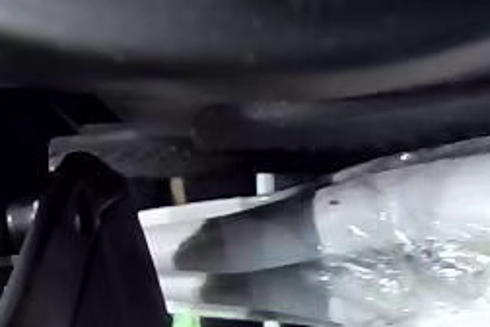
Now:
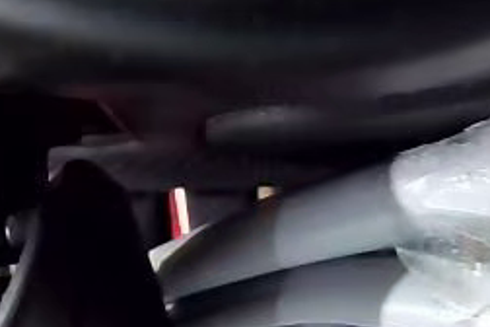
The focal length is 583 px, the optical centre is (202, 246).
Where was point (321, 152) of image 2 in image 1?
on the gripper
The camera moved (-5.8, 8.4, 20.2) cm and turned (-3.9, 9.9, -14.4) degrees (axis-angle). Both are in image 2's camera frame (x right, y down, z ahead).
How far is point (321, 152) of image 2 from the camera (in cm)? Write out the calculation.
Same point in image 1: it moves with the camera, so can't triangulate
Depth: about 7.0 cm
